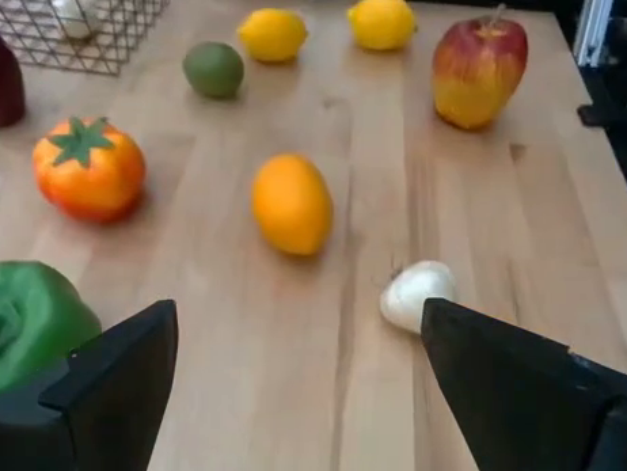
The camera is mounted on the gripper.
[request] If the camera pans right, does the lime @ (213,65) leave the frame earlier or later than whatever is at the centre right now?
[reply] earlier
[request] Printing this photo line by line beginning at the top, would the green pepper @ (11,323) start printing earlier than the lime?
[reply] no
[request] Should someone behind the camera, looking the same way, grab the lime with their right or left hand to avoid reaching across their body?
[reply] left
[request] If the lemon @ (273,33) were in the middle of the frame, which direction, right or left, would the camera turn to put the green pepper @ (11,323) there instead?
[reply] left
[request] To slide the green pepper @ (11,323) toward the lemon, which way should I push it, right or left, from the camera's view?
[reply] right
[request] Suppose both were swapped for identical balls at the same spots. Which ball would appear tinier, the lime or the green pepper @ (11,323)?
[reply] the lime
